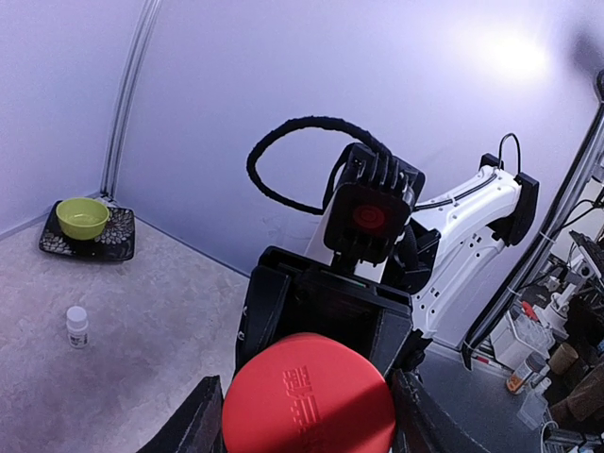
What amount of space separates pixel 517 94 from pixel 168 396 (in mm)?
795

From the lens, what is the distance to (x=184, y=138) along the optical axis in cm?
71.7

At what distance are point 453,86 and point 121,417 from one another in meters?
0.763

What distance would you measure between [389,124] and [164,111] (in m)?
0.506

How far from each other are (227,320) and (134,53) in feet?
2.102

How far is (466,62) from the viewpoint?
1.760ft

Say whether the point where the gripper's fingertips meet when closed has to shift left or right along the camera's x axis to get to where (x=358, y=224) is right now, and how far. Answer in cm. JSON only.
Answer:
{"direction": "right", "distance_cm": 2.5}

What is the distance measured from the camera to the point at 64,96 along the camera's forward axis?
0.529 metres

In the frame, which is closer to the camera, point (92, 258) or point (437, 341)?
point (92, 258)

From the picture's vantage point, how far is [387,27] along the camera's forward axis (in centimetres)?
54.8

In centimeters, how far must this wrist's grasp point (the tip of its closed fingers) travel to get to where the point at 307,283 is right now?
9.2

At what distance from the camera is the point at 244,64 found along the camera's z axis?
63.2 cm

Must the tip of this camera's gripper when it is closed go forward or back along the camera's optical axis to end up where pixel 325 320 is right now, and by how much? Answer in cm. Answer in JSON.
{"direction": "forward", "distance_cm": 9.6}

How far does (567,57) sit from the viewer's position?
0.470 m

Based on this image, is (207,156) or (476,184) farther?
(207,156)

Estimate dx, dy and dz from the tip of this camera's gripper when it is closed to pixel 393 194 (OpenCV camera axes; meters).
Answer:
(0.038, -0.065, 0.048)

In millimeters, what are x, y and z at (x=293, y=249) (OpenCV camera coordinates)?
(-23, 51, 749)

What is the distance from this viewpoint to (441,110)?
58.2cm

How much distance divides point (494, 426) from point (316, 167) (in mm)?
669

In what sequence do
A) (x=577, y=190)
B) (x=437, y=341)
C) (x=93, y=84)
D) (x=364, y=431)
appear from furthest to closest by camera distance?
(x=437, y=341)
(x=93, y=84)
(x=577, y=190)
(x=364, y=431)

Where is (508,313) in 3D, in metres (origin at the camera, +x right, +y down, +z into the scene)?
(0.578, 0.245, 0.798)

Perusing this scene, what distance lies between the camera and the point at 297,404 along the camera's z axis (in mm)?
81

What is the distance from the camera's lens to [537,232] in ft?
2.000

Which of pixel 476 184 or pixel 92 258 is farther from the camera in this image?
pixel 92 258

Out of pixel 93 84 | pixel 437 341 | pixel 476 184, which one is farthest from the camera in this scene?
pixel 437 341

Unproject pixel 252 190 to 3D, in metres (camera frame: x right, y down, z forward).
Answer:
(-0.114, -0.082, 0.737)

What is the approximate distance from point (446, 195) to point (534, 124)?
1.305 ft
